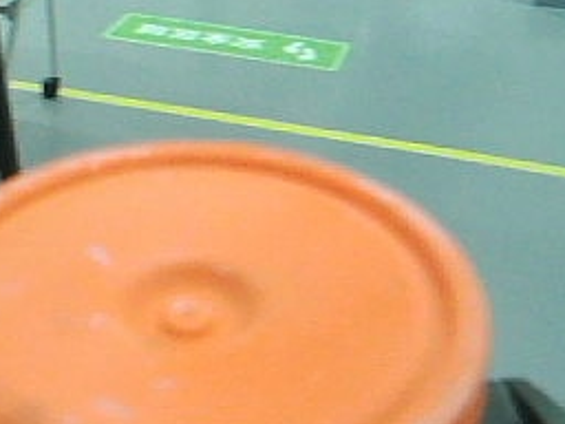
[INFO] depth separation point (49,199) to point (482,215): 2.3 m
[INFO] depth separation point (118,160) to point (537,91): 2.9 m
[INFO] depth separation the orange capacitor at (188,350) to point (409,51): 3.1 m
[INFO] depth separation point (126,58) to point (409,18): 0.5 m
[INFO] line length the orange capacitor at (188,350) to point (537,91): 3.0 m
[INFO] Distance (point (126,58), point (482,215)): 1.1 m
